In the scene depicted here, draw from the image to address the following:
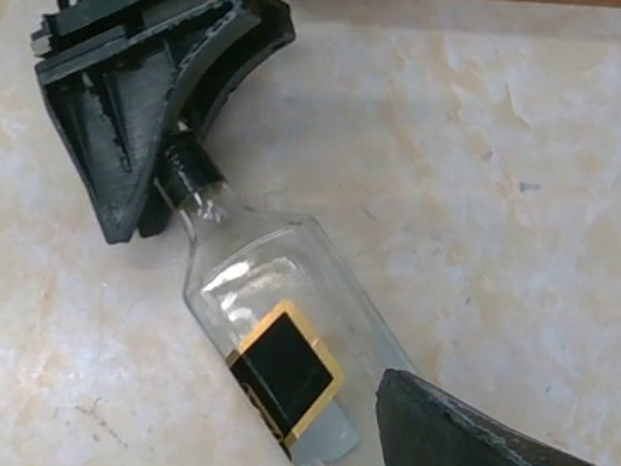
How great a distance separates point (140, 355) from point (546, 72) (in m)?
0.259

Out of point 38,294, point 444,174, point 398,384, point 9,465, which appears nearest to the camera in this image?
point 398,384

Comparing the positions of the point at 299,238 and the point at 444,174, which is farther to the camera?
the point at 444,174

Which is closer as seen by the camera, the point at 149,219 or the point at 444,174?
the point at 149,219

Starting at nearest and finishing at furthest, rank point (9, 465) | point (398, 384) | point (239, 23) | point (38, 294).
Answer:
point (398, 384)
point (239, 23)
point (9, 465)
point (38, 294)

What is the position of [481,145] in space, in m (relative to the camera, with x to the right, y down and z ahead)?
(0.086, -0.044, 0.406)

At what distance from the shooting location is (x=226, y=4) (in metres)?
0.300

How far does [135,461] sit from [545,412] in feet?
0.649

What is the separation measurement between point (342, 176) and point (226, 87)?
0.081 metres

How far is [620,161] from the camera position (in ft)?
1.346

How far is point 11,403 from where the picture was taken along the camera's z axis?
0.347m

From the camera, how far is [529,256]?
392 mm

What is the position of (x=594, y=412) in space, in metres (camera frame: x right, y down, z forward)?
(0.132, 0.086, 0.373)

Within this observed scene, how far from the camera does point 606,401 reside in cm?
37.5

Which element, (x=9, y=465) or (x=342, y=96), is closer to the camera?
(x=9, y=465)

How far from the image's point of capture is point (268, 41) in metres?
0.344

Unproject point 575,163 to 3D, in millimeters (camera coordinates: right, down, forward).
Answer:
(132, -34, 408)

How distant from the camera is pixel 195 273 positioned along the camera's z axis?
0.350m

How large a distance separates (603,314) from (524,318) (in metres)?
0.037

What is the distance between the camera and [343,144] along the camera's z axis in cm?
40.1

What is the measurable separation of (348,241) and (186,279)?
0.086 metres

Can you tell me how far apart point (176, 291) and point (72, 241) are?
62 millimetres

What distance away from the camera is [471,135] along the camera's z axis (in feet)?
1.337
